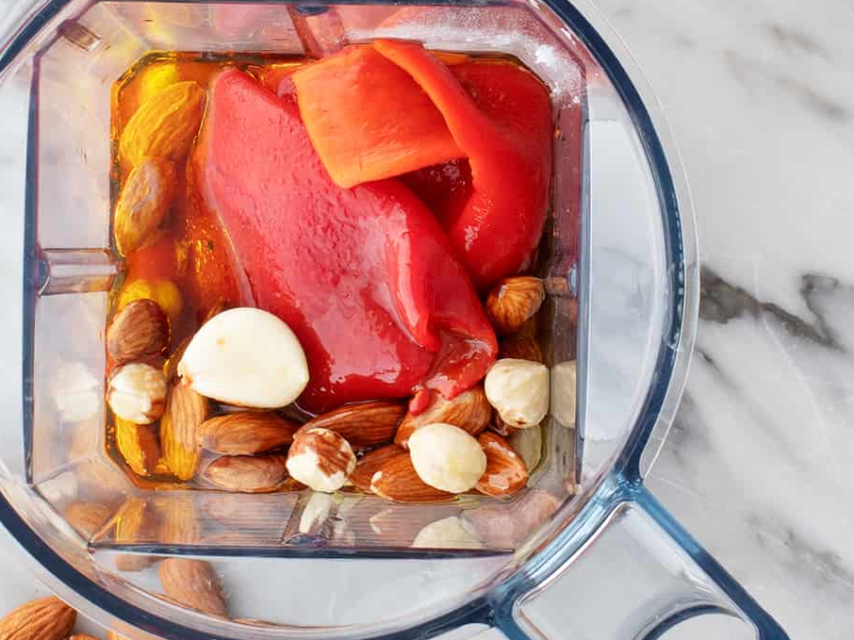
Prompt: At what distance from the camera does the blender pitcher at column 348, row 555 appear, in mm?
Response: 495

Prompt: what depth is the surface at column 279, row 183 at
I need it in mm.
Response: 492

Prompt: How far is the peeled garlic clove at column 246, row 359 from where the picture was taken, in mm?
Response: 491

